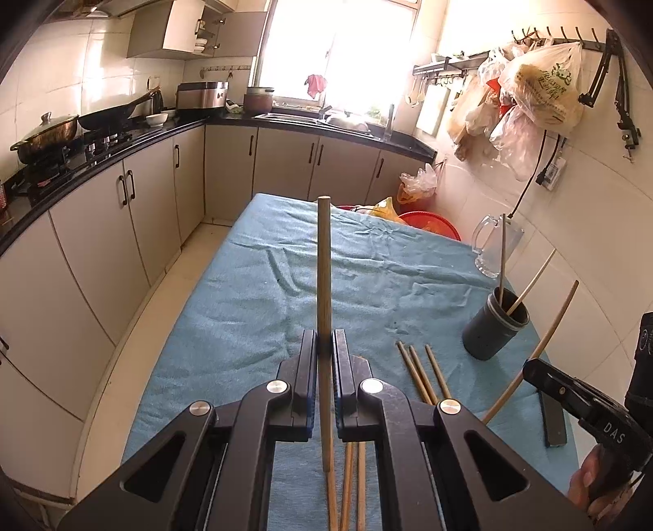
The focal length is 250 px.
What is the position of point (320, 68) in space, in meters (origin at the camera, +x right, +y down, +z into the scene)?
(-0.033, -1.567, 1.466)

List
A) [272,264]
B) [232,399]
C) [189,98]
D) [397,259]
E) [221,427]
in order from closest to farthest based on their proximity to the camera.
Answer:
1. [221,427]
2. [232,399]
3. [272,264]
4. [397,259]
5. [189,98]

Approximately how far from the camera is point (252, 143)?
1317 millimetres

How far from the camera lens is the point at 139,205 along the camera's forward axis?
2.775 ft

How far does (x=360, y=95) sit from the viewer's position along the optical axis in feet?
5.159

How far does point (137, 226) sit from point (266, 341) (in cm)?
98.5

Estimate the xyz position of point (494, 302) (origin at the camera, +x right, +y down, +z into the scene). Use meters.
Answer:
(0.251, 0.044, 0.306)

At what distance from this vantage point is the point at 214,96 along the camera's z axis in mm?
1125

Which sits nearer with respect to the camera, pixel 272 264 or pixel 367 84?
pixel 272 264

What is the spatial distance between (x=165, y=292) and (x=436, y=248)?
1272mm

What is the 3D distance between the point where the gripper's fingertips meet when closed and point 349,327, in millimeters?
221

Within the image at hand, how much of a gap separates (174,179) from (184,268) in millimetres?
520

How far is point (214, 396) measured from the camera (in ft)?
0.738

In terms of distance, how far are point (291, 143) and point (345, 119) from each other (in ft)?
1.285

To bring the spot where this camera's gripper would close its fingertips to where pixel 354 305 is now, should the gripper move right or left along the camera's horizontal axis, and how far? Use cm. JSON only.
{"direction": "right", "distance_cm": 4.5}

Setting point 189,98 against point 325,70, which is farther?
point 325,70

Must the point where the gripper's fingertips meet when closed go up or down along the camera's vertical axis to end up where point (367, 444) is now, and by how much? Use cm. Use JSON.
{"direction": "down", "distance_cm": 15.0}

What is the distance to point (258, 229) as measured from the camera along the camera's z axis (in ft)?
1.568

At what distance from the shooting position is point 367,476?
19.1cm

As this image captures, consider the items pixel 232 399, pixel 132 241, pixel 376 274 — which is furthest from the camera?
pixel 132 241

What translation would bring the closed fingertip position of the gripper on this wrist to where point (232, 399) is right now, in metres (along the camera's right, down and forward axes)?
(-0.097, 0.100, 0.098)

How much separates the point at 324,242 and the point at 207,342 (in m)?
0.236

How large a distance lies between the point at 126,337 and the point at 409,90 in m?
2.332

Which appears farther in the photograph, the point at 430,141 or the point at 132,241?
the point at 430,141

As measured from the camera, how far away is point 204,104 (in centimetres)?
111.6

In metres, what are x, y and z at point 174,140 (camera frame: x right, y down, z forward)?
(-0.749, -0.661, 0.965)

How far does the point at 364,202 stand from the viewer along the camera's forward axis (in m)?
1.547
